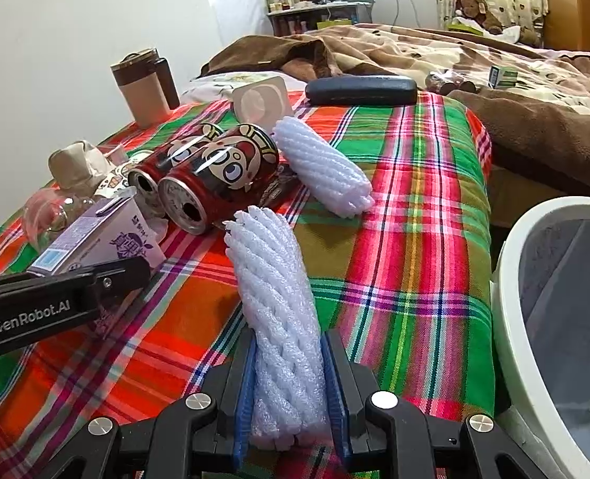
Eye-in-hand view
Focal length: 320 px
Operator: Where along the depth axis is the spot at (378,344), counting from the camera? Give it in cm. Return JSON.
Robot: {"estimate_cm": 13.5}
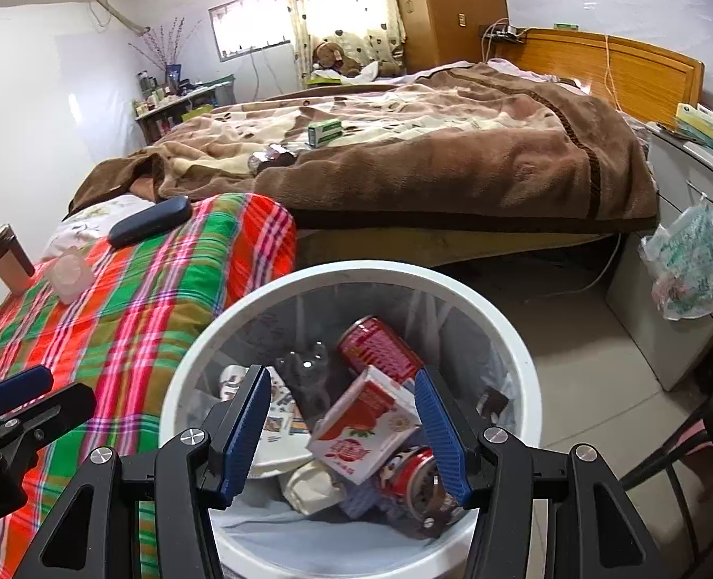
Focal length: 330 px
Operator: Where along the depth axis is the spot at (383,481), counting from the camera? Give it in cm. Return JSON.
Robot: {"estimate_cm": 18.6}
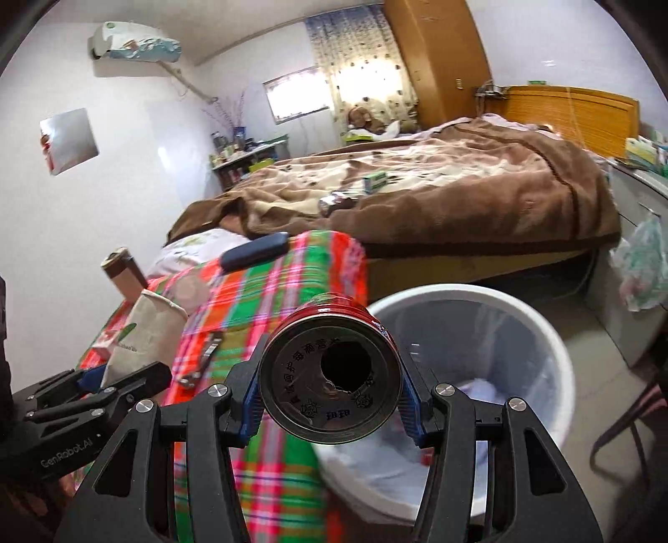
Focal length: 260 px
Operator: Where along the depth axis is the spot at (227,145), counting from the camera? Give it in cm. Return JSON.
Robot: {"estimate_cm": 236.7}
